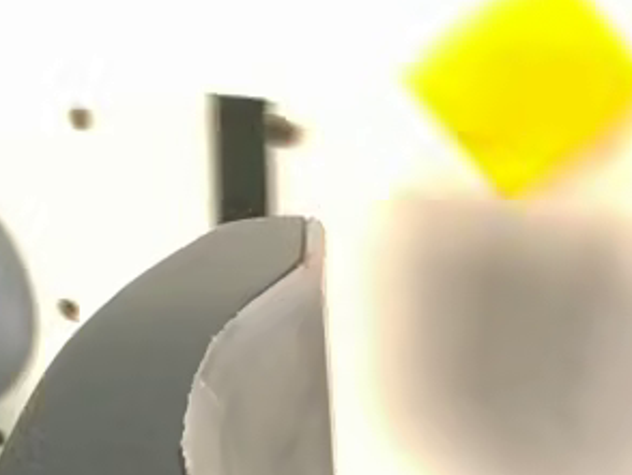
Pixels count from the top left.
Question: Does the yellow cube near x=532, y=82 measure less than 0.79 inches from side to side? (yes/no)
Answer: No.

